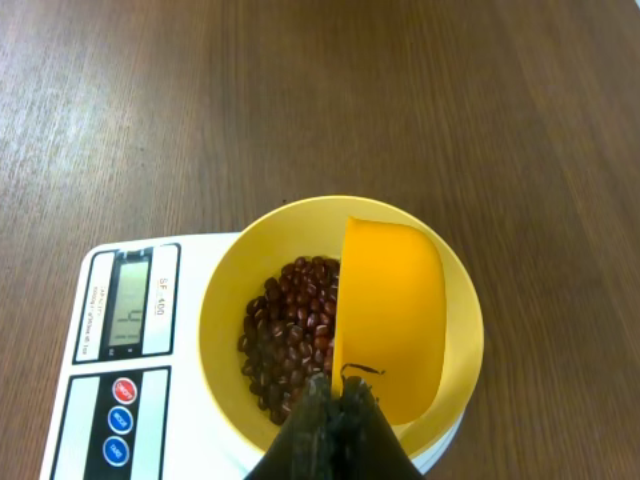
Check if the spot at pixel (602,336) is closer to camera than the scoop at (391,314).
no

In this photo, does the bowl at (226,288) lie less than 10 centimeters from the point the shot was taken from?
no

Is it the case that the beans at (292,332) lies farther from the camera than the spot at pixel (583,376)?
no

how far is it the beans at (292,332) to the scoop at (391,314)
103 millimeters

